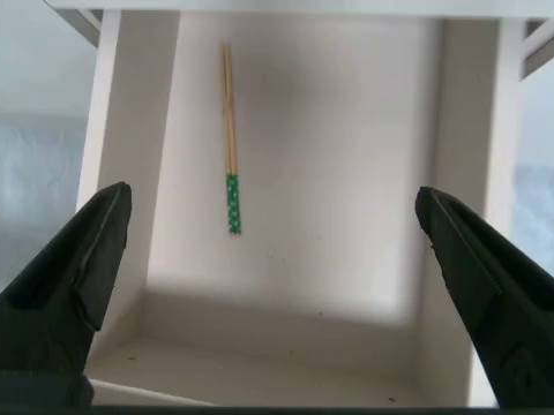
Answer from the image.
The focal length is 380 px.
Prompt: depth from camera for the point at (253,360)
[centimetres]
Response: 43.2 centimetres

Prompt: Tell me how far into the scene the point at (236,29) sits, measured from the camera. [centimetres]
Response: 46.2 centimetres

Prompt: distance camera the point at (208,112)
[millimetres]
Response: 472 millimetres

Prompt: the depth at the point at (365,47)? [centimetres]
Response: 45.2 centimetres

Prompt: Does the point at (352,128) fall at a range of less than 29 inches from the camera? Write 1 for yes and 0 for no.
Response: 1

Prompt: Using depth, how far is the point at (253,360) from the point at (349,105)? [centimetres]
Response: 32.1 centimetres

